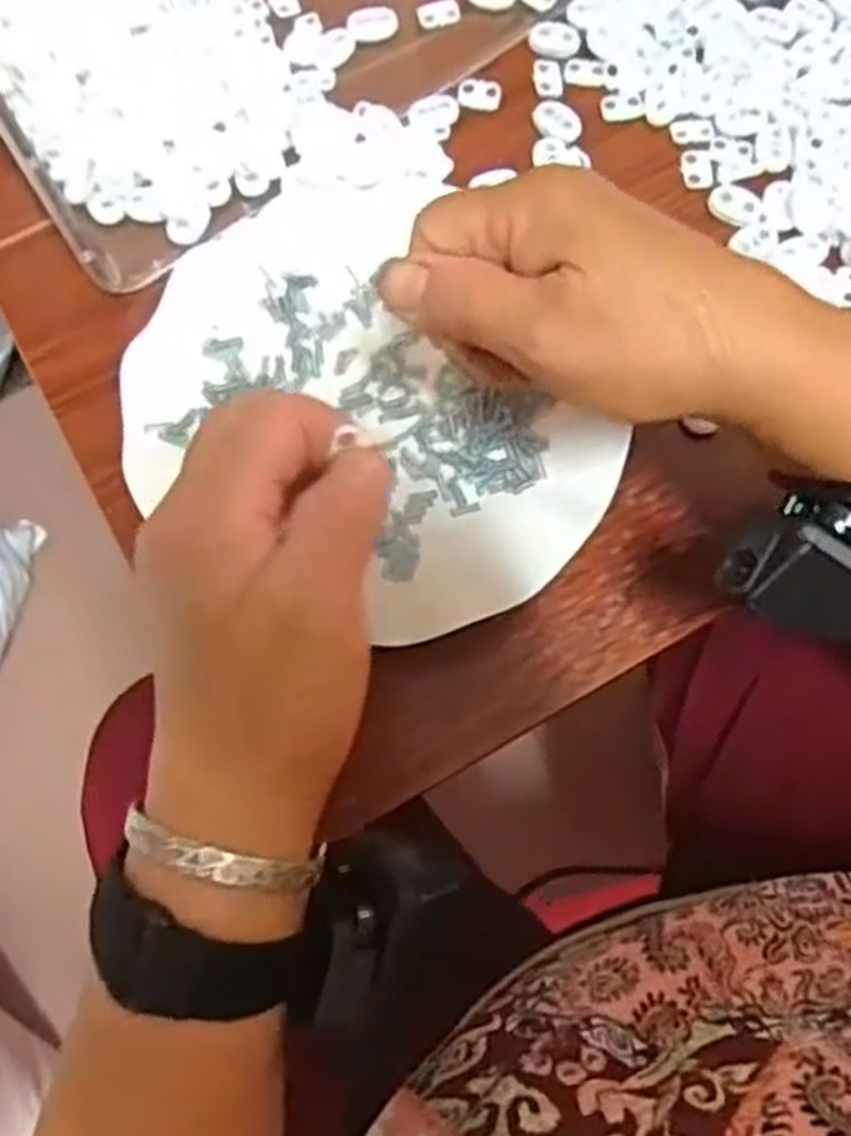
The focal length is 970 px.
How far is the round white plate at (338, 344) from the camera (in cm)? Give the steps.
Edges: (214, 238), (498, 615)
Actual size ≈ 17.9 cm
Size in the image = √((498 − 214)² + (615 − 238)²) = 472 px
Depth = focal length × actual size / size in the image = 970 × 17.9 / 472 = 36.8 cm
